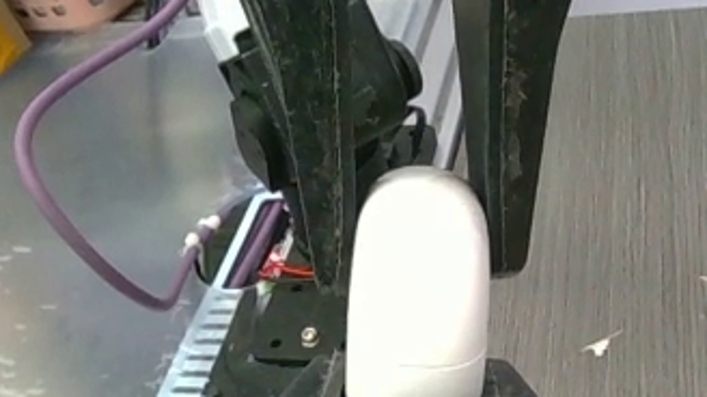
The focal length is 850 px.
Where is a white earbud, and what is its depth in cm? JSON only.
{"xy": [419, 283], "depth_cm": 12.0}
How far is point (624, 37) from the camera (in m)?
0.611
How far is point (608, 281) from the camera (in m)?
0.451
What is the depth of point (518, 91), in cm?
11.9
